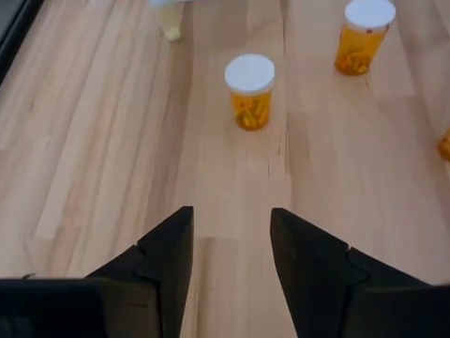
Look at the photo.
Relative position in the image: is the small bottle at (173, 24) right or left of the white cap at (250, 69)?
1. right
2. left
2
Estimate the width of the white cap at (250, 69): is it above 2 cm?
1. Yes
2. No
1
Toward the small bottle: does the white cap at (250, 69) go closer to the camera or farther from the camera?
1. farther
2. closer
1
